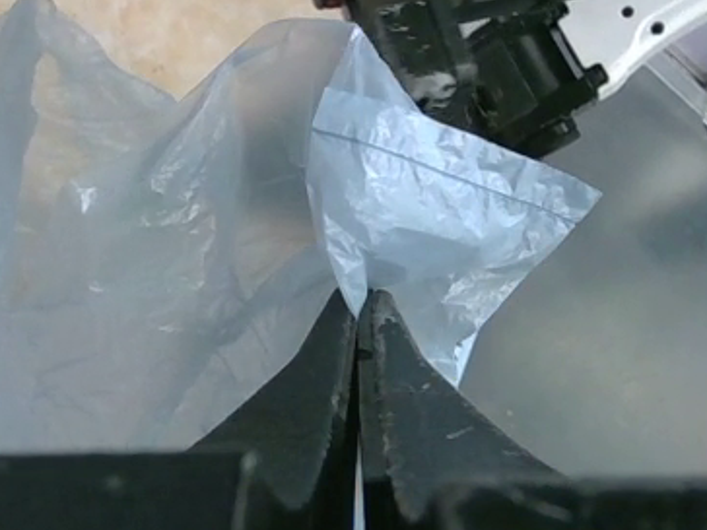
<question>Work out how far pixel (x=100, y=247) is from pixel (x=282, y=379). Use centimetres. Return JSON.</question>
<answer>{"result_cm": 36.9}</answer>
<question>What distance separates pixel (x=665, y=257) from the camera? Use centimetres. Return JSON.</question>
<answer>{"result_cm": 71.6}</answer>
<question>How far is pixel (x=100, y=247) from me, looking through this camera? Use centimetres. Return JSON.</question>
<answer>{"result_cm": 44.7}</answer>
